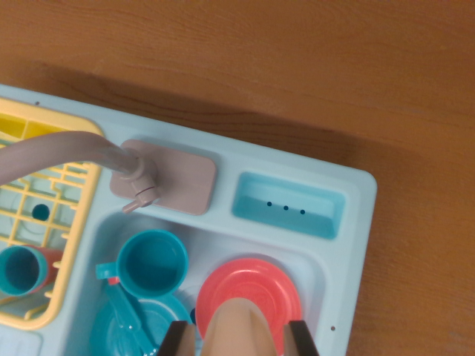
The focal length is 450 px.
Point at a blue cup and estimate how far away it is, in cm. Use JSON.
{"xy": [151, 266], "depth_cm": 42.4}
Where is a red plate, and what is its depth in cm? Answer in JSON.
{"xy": [254, 279], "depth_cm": 43.1}
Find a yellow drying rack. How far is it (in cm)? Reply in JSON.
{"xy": [24, 122], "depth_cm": 40.2}
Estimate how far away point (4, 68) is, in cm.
51.6
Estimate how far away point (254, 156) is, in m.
0.393
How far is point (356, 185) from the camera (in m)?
0.386
